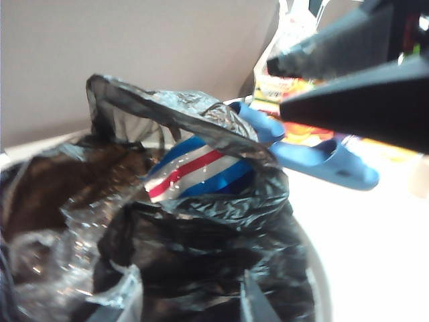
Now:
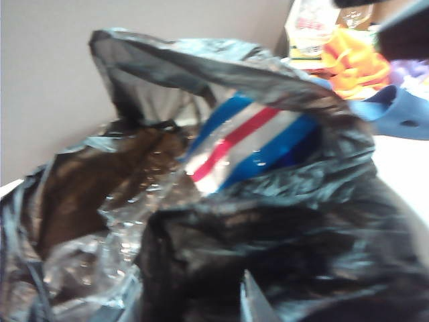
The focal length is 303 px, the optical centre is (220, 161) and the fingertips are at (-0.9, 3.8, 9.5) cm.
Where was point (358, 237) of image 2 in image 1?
[264, 256]
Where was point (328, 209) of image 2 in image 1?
[247, 233]
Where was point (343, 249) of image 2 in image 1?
[252, 263]
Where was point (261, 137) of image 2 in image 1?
[208, 171]
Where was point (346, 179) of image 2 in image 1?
[262, 214]
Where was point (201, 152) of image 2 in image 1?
[159, 175]
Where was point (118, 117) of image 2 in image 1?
[93, 132]
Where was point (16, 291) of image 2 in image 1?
out of view
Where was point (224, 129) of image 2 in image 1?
[181, 160]
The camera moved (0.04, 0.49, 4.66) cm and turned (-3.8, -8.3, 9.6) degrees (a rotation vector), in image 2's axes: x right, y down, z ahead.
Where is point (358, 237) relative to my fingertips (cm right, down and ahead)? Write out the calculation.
Same point in image 1: (264, 256)
Lens distortion: small
Without the rotation = (264, 256) rotated by (3.8, 8.3, -9.6) degrees = (323, 225)
Parallax in x = 323 - 358 = -35 px
Pixels from centre = 323 - 220 = 103 px
Depth = (focal length * move right - pixels from centre * move ahead) / parallax = (303 * 0.04 - 103 * 4.66) / (-35) = (12.12 - 479.98) / (-35) = -467.86 / (-35) = 13.4 cm
Right of the camera = (x - centre x) * depth / focal length = (358 - 220) * 13.4 / 303 = 6.1 cm
Down from the camera = (y - centre y) * depth / focal length = (237 - 161) * 13.4 / 303 = 3.4 cm
Offset = (right, down, depth) - fingertips = (6.1, 3.4, 13.4) - (-0.9, 3.8, 9.5) = (7.0, -0.4, 3.9) cm
Is that point where the fingertips would close? no
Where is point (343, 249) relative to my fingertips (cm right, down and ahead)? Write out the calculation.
Same point in image 1: (252, 263)
Lens distortion: small
Without the rotation = (252, 263) rotated by (3.8, 8.3, -9.6) degrees = (311, 233)
Parallax in x = 311 - 343 = -32 px
Pixels from centre = 311 - 220 = 91 px
Depth = (focal length * move right - pixels from centre * move ahead) / parallax = (303 * 0.04 - 91 * 4.66) / (-32) = (12.12 - 424.06) / (-32) = -411.94 / (-32) = 12.9 cm
Right of the camera = (x - centre x) * depth / focal length = (343 - 220) * 12.9 / 303 = 5.2 cm
Down from the camera = (y - centre y) * depth / focal length = (249 - 161) * 12.9 / 303 = 3.7 cm
Offset = (right, down, depth) - fingertips = (5.2, 3.7, 12.9) - (-0.9, 3.8, 9.5) = (6.1, -0.1, 3.4) cm
Is that point where the fingertips would close? no
